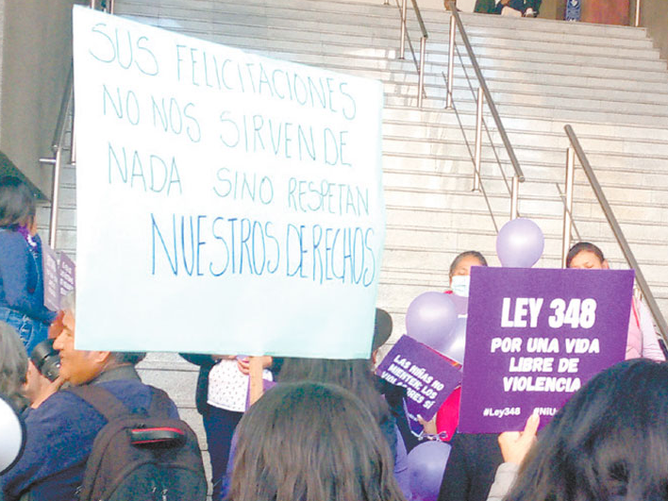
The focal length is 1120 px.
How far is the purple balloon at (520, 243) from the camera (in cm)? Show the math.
Endpoints: (520, 217), (520, 268)
Real span ≈ 24.6 cm
Apparent span = 268 − 217 = 51 px
Distance from the camera = focal length × real span / apparent span = 1120 × 24.6 / 51 = 540.2 cm
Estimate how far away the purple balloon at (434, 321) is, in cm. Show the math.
Endpoints: (435, 291), (435, 349)
Real span ≈ 23.9 cm
Apparent span = 349 − 291 = 58 px
Distance from the camera = focal length × real span / apparent span = 1120 × 23.9 / 58 = 461.5 cm
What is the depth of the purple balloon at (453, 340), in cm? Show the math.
Endpoints: (465, 315), (436, 350)
Real span ≈ 19.1 cm
Apparent span = √((465 − 436)² + (350 − 315)²) = 45 px
Distance from the camera = focal length × real span / apparent span = 1120 × 19.1 / 45 = 475.4 cm
